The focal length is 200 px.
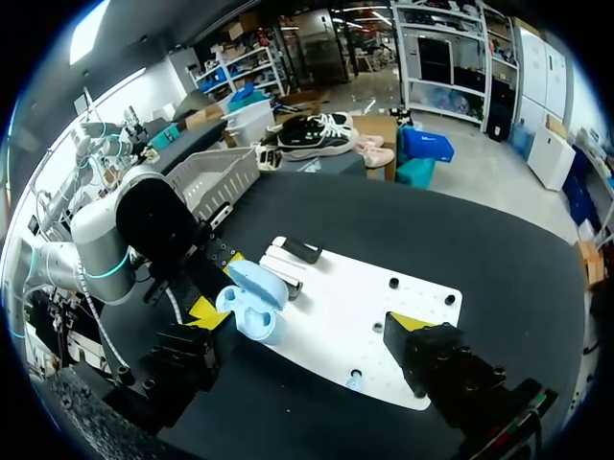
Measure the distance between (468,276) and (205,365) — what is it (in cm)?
31.0

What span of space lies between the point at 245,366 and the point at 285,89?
3.763m

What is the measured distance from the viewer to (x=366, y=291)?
0.246 meters

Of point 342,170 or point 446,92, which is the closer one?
point 342,170

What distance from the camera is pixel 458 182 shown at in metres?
1.290

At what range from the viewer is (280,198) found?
41.1cm

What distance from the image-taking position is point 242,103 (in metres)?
1.989

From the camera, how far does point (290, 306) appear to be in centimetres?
25.9

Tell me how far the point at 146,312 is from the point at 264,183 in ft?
1.368

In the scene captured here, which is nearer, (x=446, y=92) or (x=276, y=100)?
(x=446, y=92)

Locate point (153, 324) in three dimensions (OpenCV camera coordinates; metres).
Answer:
(-0.321, 0.171, 0.294)

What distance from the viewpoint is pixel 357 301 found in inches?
9.50

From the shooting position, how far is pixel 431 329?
0.248ft

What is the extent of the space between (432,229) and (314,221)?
200 millimetres

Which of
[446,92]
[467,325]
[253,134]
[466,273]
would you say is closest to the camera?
[467,325]

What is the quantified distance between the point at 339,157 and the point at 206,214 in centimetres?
49.4

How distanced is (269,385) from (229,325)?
179 mm

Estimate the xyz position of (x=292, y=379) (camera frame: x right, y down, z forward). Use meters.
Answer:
(-0.023, 0.171, 0.205)

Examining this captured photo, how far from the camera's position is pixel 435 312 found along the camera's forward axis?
0.203m

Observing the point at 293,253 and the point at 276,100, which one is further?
the point at 276,100

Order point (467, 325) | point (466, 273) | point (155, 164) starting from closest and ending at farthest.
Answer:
point (467, 325), point (466, 273), point (155, 164)

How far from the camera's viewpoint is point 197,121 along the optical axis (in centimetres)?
168.5

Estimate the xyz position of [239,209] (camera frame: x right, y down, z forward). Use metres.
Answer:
(-0.160, -0.070, 0.427)
